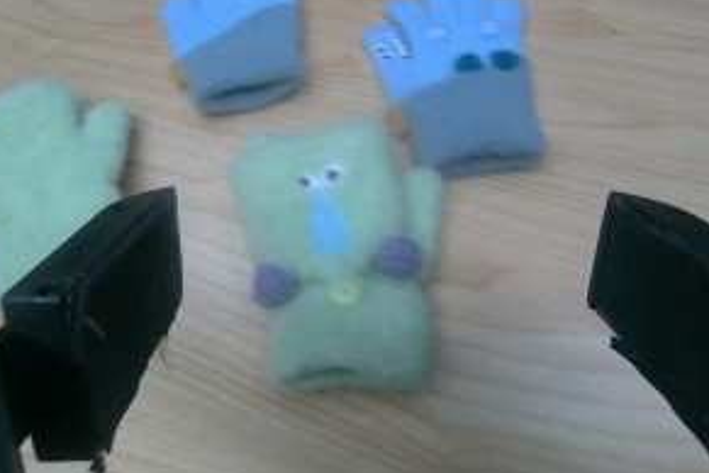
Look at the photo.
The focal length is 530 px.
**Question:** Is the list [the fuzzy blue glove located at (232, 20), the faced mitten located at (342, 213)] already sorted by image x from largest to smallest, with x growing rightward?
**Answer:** no

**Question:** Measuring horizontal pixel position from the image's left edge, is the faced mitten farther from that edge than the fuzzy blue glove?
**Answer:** yes

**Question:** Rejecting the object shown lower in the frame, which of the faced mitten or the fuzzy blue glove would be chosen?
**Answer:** the fuzzy blue glove

